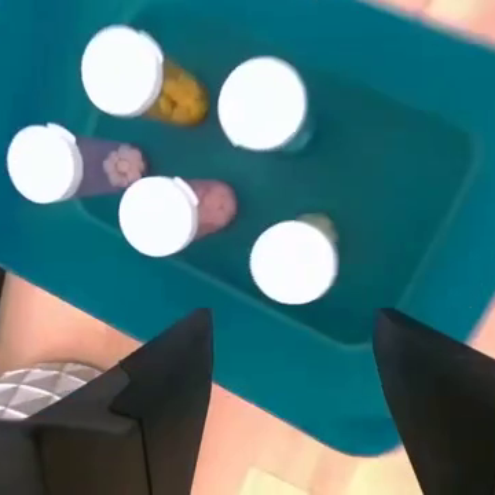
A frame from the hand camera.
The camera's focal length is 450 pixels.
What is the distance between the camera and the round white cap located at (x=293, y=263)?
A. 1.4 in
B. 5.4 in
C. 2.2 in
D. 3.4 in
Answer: B
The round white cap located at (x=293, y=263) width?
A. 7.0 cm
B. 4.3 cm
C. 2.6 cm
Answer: C
